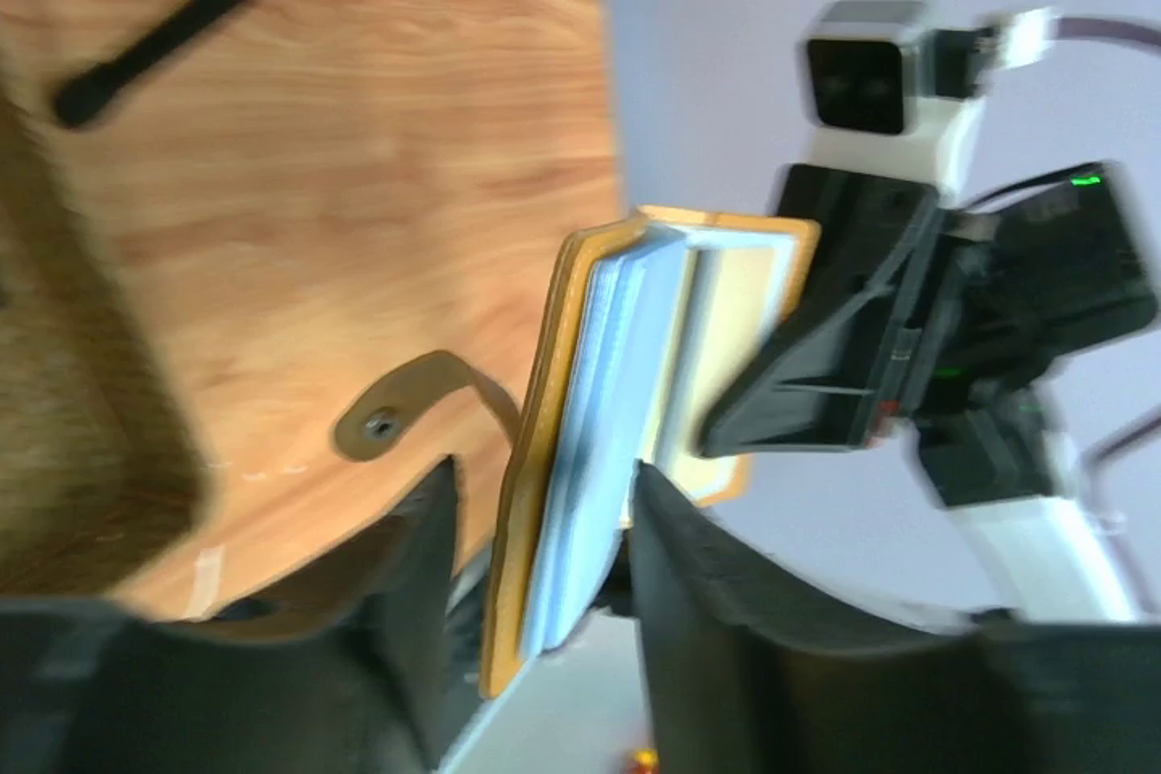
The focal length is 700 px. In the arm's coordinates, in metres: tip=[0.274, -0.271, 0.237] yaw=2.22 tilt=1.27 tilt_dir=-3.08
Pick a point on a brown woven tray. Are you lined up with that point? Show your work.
Brown woven tray: pixel (31, 471)
Going straight down, the gripper lands at: (548, 475)
Offset right in the image ≈ 0.004 m
Offset up in the image ≈ -0.012 m
Image right, in the arm's axes = (cos(yaw), sin(yaw)) = (cos(2.22), sin(2.22)) = (-0.605, 0.797)
Image up, in the arm's axes = (-sin(yaw), cos(yaw)) = (-0.797, -0.605)
Move = offset right · image right + offset up · image up = 0.004 · (-0.605, 0.797) + (-0.012) · (-0.797, -0.605) = (0.007, 0.010) m
Goal = tip + move = (0.274, -0.271) + (0.007, 0.010) = (0.281, -0.261) m
Length of the move = √(0.007² + 0.010²) = 0.012 m
Lined up (within 0.02 m)? 0.012 < 0.02, so yes
